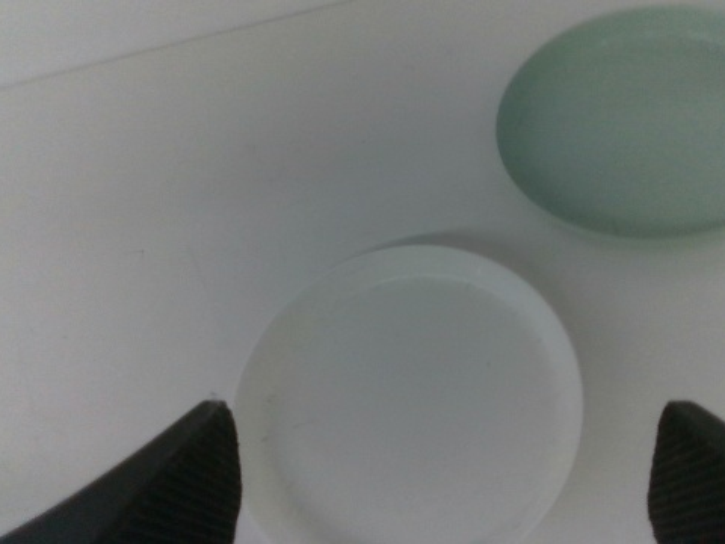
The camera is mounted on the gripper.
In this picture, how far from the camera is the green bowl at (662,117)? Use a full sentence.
From the viewpoint of this photo, the green bowl at (662,117) is 41.3 cm away.
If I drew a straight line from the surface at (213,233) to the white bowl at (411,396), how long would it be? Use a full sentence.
The vector from the surface at (213,233) to the white bowl at (411,396) has a length of 18.7 cm.
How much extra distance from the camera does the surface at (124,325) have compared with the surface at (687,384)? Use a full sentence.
The depth gap between the surface at (687,384) and the farther surface at (124,325) is 11.7 cm.
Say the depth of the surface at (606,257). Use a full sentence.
From the look of it, the surface at (606,257) is 37.5 cm from the camera.
